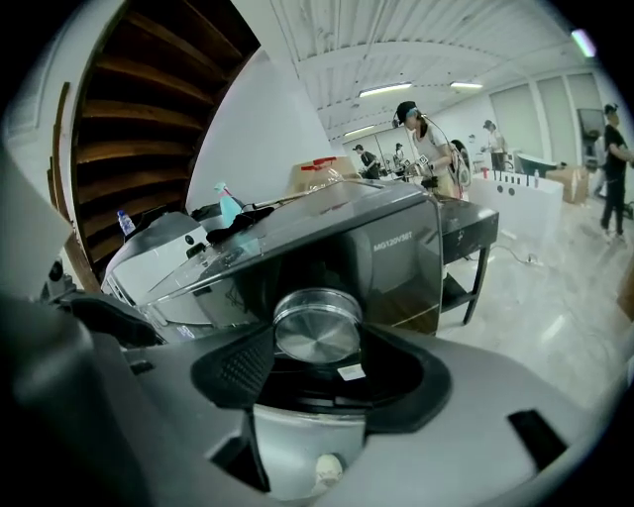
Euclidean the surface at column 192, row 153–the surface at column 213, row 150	242 mm
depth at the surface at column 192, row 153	1132 mm
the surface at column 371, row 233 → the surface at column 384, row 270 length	28 mm
